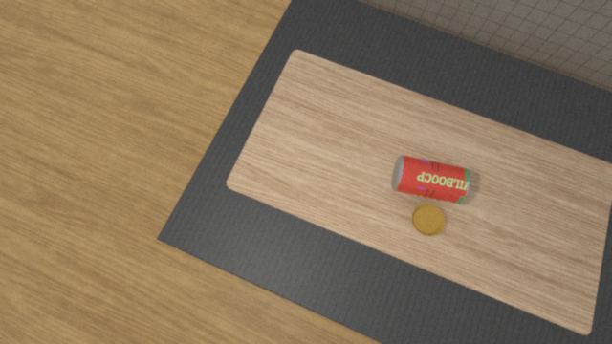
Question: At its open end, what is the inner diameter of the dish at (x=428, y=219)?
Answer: roughly 2.3 in

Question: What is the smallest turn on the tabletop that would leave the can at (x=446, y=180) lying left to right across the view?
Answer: roughly 12 degrees

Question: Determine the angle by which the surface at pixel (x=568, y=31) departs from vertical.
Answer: roughly 0 degrees

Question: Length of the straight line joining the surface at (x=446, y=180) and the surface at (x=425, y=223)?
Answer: roughly 3.5 in

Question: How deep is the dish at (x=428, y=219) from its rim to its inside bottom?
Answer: roughly 0.4 in

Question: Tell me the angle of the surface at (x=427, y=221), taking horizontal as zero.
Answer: roughly 0 degrees

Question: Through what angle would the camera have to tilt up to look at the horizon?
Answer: roughly 71 degrees

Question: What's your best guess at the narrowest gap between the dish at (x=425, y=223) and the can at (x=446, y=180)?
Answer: roughly 0.4 in

